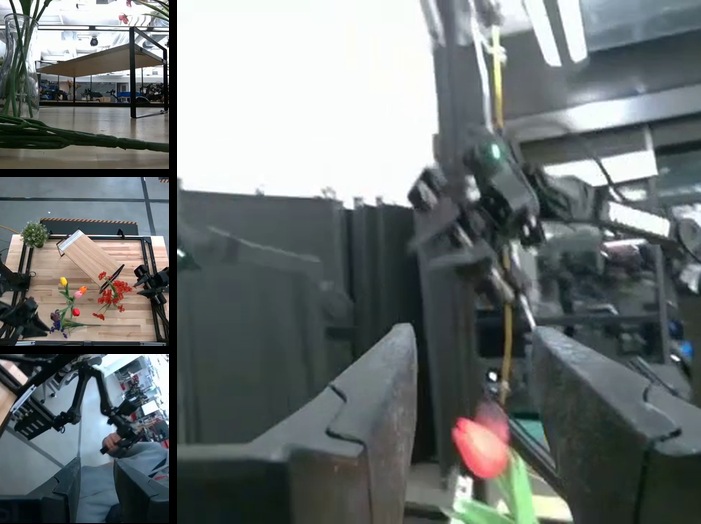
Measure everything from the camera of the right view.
How much further along its pointing direction must the tool tip go to reach the level of the red tulip at (481, 446)? [inches] 7.3 inches
From the wrist camera, does the red tulip at (481, 446) show up left or right of the gripper? right
I'm the arm. In my wrist camera, how far is the red tulip at (481, 446) above or below where I'm pointing? [inches] 7.8 inches down
